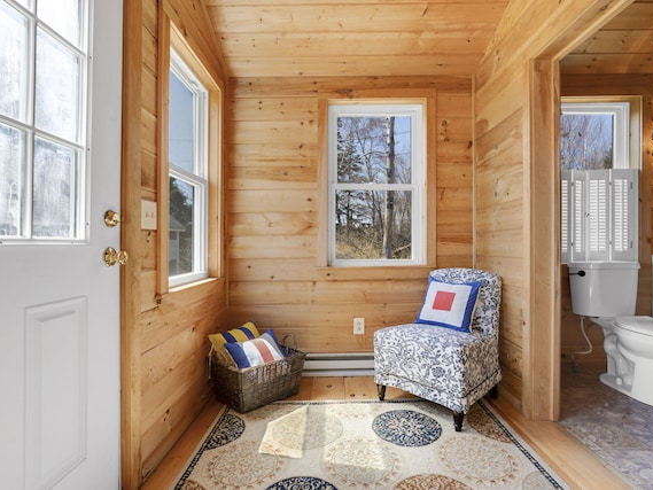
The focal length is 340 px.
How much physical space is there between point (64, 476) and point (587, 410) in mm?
2450

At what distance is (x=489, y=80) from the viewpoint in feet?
7.40

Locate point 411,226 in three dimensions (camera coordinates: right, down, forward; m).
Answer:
(0.65, -0.14, 2.59)

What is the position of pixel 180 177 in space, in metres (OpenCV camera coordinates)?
(-0.81, -0.38, 1.91)

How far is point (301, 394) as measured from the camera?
2163 millimetres

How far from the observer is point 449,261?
8.18 ft

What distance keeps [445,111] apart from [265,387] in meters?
2.23

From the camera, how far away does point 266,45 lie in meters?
2.26

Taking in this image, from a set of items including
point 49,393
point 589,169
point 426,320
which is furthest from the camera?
point 589,169

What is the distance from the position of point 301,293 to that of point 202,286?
75 cm

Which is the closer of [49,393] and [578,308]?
[49,393]

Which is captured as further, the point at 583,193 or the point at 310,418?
the point at 583,193

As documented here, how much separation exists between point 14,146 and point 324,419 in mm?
1727

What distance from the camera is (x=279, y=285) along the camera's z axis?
2496mm

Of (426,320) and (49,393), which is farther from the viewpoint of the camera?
(426,320)

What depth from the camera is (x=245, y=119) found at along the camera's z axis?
2476mm

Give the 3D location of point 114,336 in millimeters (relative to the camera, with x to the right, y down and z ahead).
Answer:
(-762, 330, 1228)

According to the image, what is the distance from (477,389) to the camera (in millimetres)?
1817

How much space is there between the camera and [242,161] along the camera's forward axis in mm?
2480

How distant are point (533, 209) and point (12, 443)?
2.21 meters

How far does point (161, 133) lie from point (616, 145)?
3143mm

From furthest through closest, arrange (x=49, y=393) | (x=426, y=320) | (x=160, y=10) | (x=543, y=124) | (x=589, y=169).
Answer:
(x=589, y=169) > (x=426, y=320) > (x=543, y=124) > (x=160, y=10) > (x=49, y=393)

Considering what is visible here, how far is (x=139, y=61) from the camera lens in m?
1.32
